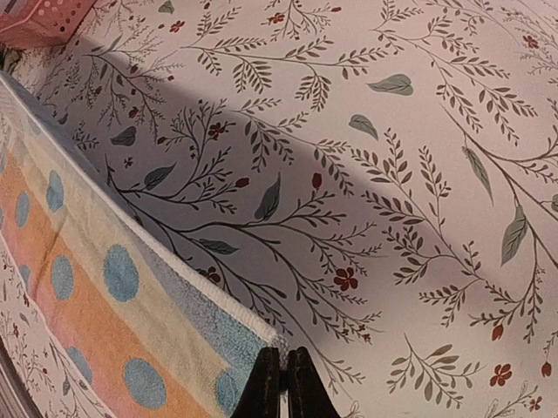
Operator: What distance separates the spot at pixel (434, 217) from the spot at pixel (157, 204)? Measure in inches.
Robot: approximately 7.7 inches
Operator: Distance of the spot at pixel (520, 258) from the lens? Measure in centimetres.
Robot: approximately 14.4 centimetres
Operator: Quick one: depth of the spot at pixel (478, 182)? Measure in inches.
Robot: approximately 6.3 inches
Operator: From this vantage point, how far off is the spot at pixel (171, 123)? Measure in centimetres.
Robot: approximately 22.6 centimetres
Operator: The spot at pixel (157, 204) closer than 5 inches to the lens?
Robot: no
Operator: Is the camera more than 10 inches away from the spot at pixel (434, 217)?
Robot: no
